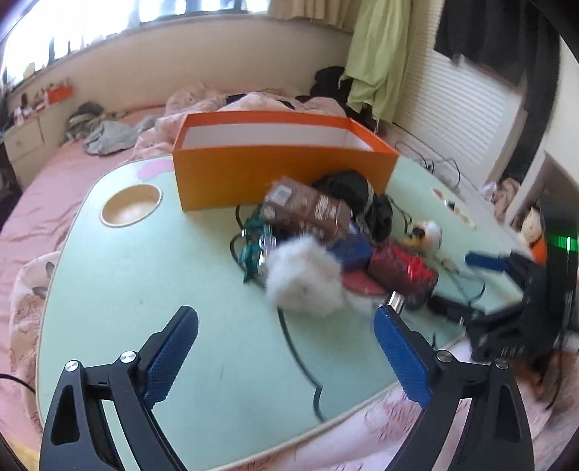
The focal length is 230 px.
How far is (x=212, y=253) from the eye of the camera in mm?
178

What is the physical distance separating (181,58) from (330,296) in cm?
139.7

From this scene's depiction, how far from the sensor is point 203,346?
0.12 meters

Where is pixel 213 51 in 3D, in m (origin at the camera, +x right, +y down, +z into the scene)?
(-0.410, -1.017, 0.911)

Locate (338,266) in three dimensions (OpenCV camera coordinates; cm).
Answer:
(3.1, 1.9, 14.3)

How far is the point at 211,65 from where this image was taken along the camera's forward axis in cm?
96.6

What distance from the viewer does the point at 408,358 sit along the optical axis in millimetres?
67

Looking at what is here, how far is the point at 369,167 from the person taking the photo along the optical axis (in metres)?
0.23

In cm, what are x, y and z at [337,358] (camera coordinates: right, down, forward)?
(3.2, 8.0, 13.2)

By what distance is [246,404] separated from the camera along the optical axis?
0.341ft

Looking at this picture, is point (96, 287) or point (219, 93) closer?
point (96, 287)

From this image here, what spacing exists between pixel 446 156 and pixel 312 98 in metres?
0.67

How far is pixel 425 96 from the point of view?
71.2cm

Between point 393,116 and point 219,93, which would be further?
point 219,93

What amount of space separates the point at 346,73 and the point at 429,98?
41.3 cm

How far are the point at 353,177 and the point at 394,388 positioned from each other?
0.18 metres

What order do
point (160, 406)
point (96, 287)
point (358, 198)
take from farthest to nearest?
point (358, 198), point (96, 287), point (160, 406)

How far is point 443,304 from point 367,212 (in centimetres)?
11.1

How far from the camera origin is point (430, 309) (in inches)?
6.39

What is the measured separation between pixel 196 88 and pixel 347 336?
49.31 inches

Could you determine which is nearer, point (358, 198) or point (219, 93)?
point (358, 198)

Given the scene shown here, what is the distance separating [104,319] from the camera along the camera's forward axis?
4.64 inches

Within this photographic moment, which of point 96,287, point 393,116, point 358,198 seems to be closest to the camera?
point 96,287
